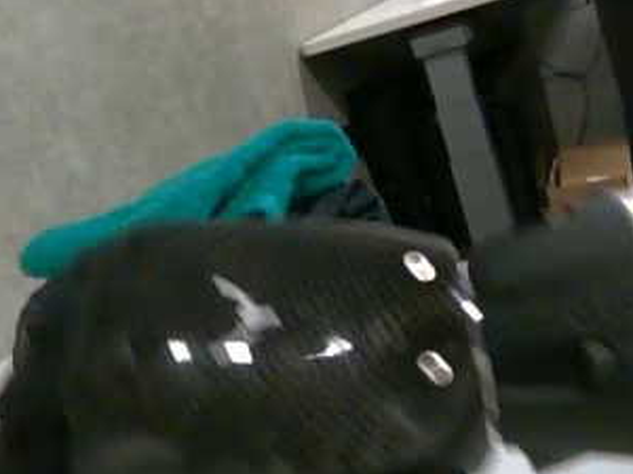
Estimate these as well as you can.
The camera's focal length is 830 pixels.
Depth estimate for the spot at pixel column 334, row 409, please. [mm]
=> I'd estimate 168 mm.
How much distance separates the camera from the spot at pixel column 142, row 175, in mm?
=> It's about 1129 mm away.
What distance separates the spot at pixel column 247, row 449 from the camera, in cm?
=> It's 16.4 cm away.
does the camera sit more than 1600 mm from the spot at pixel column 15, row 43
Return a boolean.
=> False
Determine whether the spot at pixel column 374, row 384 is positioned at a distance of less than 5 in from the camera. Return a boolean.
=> False
